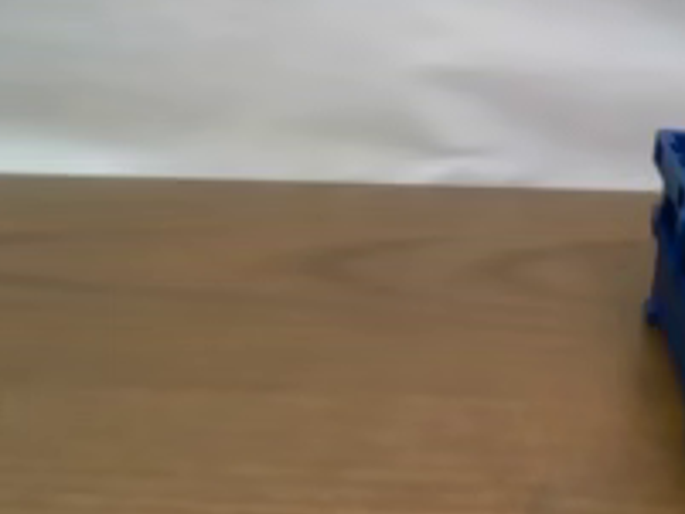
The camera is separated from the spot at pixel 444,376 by 45.5 cm.
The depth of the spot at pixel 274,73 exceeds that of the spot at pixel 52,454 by 18.9 cm.
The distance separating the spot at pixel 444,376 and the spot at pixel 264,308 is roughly 9.6 cm.
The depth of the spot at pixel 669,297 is 46.0 cm.
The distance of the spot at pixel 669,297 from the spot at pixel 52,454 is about 25.5 cm.
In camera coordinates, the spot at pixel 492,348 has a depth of 47.4 cm.
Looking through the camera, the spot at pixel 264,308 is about 50.6 cm away.
